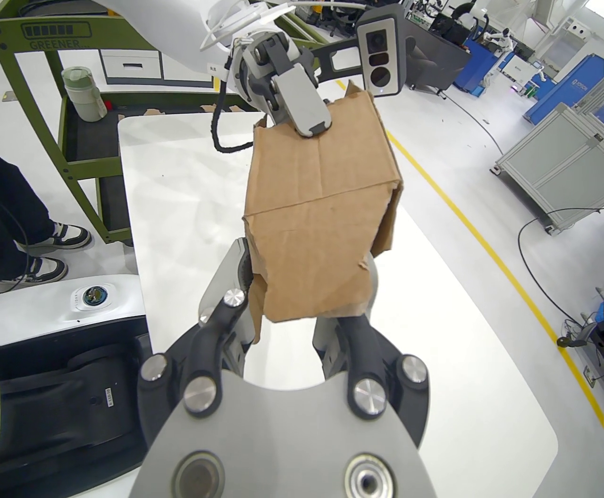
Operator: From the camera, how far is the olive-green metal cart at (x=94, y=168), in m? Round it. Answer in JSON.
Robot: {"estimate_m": 0.56}
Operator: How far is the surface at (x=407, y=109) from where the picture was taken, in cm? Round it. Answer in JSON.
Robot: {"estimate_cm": 280}
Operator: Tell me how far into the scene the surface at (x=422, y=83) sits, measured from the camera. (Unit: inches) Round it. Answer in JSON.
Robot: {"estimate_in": 128}
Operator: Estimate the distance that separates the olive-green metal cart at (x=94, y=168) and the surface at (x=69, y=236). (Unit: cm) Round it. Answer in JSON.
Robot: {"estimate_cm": 43}
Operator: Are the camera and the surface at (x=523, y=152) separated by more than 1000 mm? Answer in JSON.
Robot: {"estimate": true}
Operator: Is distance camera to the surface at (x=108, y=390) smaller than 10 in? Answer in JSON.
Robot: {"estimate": false}
